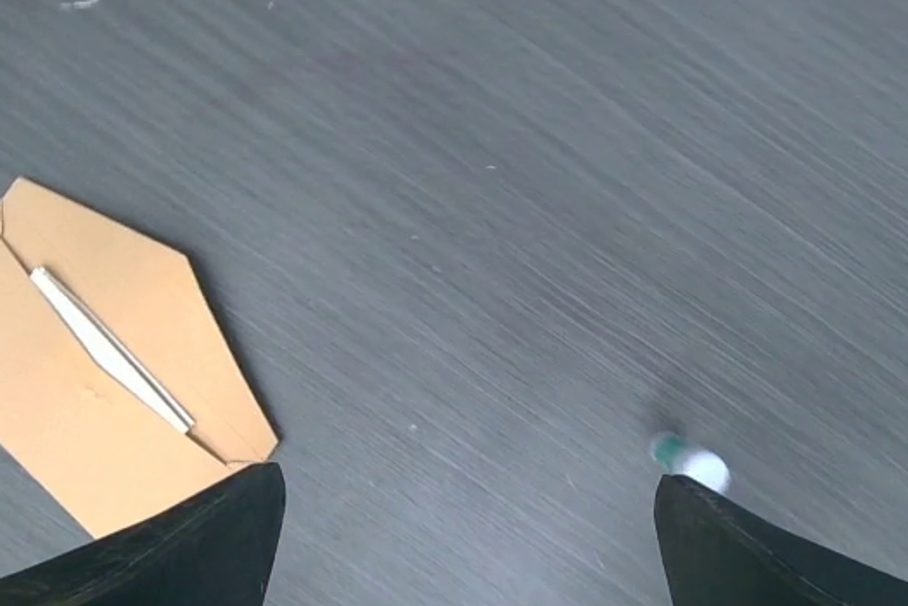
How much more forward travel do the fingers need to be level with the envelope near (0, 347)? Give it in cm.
Still 20.4 cm.
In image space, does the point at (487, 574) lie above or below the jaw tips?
The point at (487, 574) appears below the jaw tips in the picture.
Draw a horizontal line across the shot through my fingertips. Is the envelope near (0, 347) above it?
Yes.
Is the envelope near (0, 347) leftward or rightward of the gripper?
Left, as far as I can tell.
